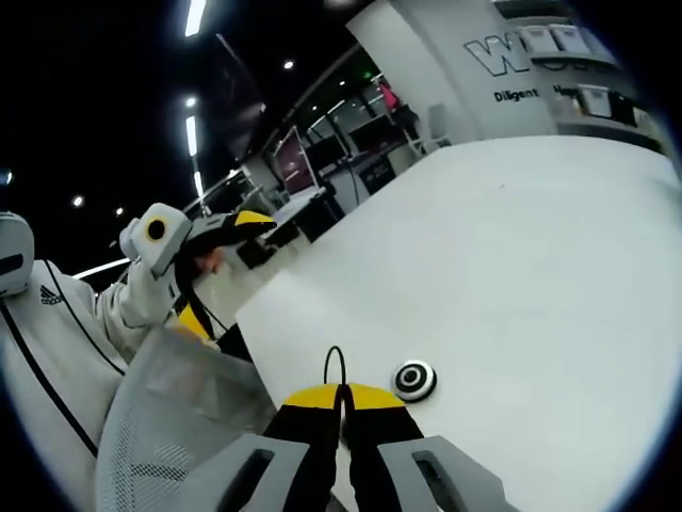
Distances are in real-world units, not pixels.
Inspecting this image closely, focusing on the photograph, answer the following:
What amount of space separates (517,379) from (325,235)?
2.058ft

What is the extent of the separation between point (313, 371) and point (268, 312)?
0.246m

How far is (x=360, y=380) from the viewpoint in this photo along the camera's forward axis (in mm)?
231

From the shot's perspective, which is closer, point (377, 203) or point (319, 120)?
point (377, 203)

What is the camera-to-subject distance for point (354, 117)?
323.8cm

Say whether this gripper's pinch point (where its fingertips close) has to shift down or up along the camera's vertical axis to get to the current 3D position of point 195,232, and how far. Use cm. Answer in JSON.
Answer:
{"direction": "up", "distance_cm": 10.8}

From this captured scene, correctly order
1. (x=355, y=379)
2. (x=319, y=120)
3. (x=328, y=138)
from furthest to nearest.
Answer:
(x=319, y=120), (x=328, y=138), (x=355, y=379)

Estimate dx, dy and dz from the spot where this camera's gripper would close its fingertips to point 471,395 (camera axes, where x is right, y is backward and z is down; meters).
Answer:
(0.109, -0.029, 0.048)

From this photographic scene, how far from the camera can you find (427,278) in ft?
1.011

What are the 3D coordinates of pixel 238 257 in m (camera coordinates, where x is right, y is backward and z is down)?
(-1.949, -3.840, -0.244)

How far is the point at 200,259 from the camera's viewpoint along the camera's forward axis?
0.251 meters

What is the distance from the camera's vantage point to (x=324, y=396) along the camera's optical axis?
0.274 feet

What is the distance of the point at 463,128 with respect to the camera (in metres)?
1.656

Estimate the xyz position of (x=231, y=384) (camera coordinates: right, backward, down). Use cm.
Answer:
(-18.0, -29.8, 18.3)

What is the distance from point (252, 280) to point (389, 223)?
3421 millimetres

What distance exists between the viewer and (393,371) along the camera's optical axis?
0.221 m

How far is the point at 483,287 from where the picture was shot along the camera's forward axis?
9.40 inches

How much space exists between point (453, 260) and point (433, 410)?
216 millimetres

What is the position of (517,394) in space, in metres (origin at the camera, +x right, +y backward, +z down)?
(0.147, -0.127, 0.105)

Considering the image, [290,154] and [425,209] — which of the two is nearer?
[425,209]

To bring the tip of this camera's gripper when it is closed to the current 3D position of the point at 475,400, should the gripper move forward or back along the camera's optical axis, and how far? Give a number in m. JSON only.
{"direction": "forward", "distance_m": 0.022}

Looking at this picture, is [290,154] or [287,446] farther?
[290,154]

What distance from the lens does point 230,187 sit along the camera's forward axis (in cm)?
424.8

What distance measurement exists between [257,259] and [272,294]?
143.37 inches

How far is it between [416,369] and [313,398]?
13.8 centimetres

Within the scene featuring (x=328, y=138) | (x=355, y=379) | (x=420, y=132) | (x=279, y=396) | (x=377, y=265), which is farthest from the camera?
(x=328, y=138)

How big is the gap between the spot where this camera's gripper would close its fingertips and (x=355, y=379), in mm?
128
